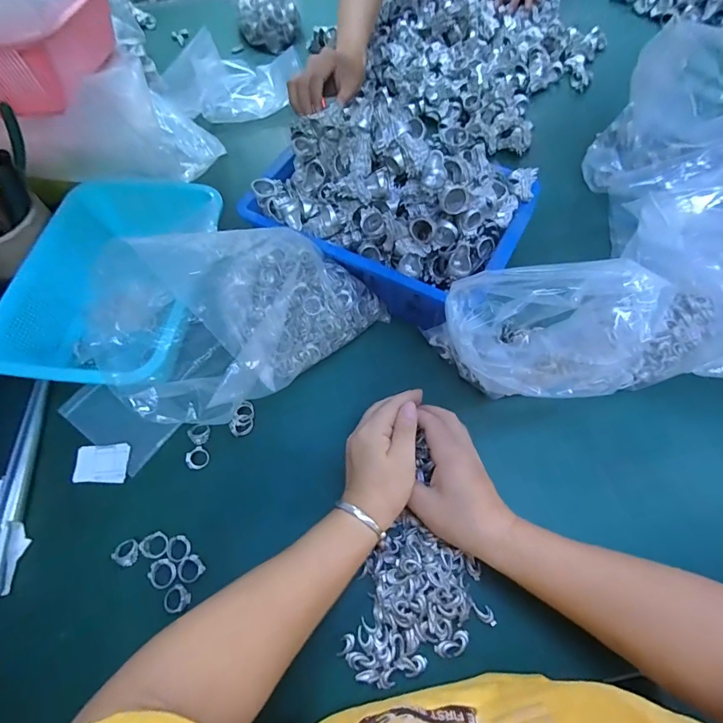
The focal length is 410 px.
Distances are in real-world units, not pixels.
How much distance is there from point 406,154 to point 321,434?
0.306 metres

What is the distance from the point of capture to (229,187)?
59.7cm

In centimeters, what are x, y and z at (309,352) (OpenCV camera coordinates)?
(-5.5, -1.0, 43.8)

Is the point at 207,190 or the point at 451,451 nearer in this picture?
the point at 451,451

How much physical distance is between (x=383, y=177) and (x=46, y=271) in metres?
0.399

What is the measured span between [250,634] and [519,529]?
21.1 centimetres

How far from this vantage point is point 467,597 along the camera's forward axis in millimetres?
355

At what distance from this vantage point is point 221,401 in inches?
12.83

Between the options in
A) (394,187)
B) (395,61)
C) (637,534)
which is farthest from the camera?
(395,61)

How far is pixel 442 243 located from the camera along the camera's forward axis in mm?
431

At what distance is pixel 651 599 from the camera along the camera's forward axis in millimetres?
286

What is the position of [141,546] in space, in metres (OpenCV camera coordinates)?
(-0.205, 0.173, 0.385)

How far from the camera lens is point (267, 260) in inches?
17.24

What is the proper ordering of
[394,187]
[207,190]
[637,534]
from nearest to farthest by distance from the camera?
[637,534], [394,187], [207,190]

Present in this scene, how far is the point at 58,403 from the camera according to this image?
453mm

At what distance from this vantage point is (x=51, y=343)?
1.453 ft

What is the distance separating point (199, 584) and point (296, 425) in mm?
174

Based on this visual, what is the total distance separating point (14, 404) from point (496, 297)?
510 millimetres

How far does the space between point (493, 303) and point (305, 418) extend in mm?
240

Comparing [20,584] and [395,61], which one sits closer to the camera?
[20,584]

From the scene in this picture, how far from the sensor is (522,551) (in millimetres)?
320

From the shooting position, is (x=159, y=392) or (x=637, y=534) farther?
(x=637, y=534)

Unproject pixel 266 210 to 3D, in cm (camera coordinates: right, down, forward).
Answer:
(-10.6, -16.9, 46.2)
